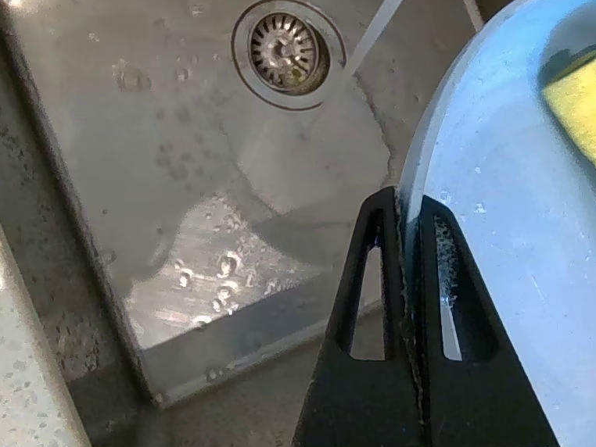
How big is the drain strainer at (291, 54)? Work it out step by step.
True size ≈ 9.8 cm
Edges: (236, 25), (327, 74)
Size in pixels = √((327 − 236)² + (74 − 25)²) = 103 px
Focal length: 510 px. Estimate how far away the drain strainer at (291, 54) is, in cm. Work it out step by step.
Distance = focal length × true size ÷ size in pixels = 510 × 9.8 ÷ 103 = 48.5 cm
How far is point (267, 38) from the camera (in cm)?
49.7
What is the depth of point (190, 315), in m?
0.427
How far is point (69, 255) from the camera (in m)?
0.344
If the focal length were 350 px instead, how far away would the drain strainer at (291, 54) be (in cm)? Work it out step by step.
Distance = focal length × true size ÷ size in pixels = 350 × 9.8 ÷ 103 = 33.3 cm
